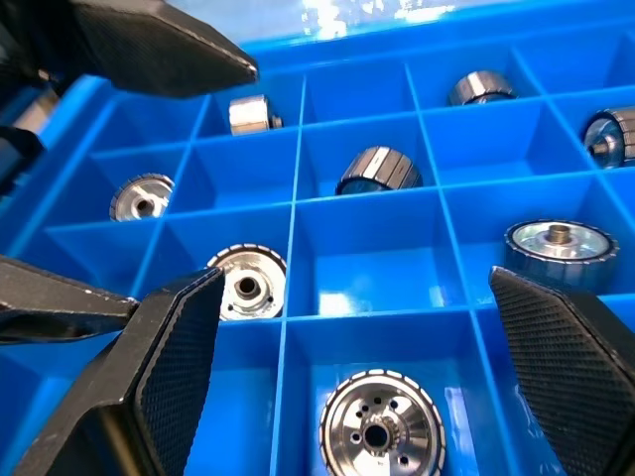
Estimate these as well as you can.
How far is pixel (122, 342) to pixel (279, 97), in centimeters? around 17.3 centimeters
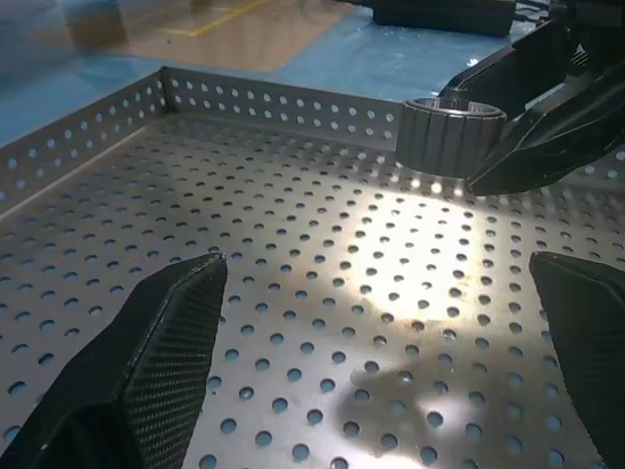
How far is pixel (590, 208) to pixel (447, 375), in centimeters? around 17.6 centimeters
